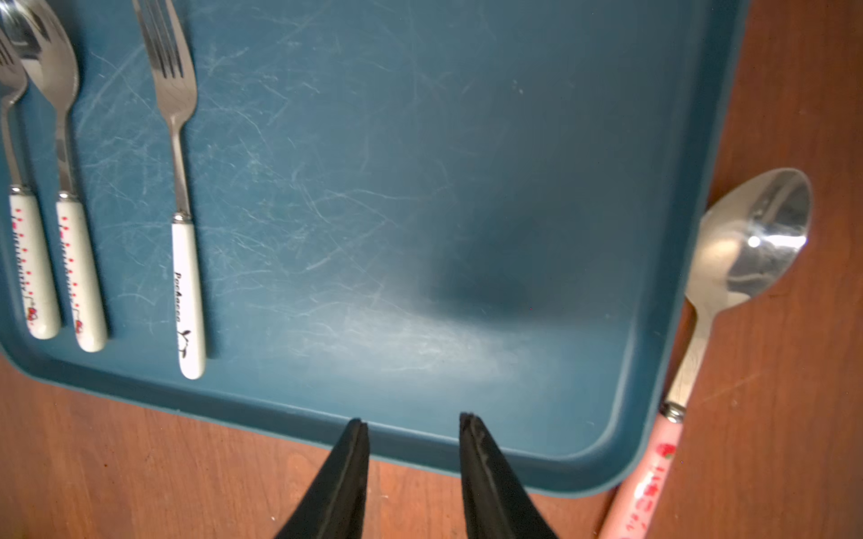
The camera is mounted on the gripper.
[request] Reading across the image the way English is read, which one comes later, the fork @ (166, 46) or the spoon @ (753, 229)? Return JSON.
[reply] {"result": "the spoon"}
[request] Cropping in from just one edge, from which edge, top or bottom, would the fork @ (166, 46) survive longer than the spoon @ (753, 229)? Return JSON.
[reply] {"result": "bottom"}
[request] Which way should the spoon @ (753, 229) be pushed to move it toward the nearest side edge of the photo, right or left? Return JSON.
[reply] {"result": "right"}
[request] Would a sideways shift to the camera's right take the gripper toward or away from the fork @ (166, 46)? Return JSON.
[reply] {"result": "away from"}
